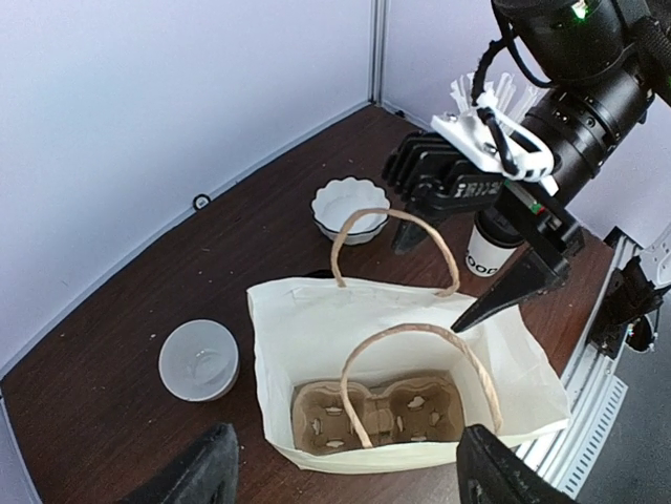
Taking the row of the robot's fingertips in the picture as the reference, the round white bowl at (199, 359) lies above it.
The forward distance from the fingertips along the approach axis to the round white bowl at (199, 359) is 310mm.
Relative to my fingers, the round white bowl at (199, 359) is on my left.
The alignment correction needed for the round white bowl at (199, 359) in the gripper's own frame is 217mm to the left and 238mm down.
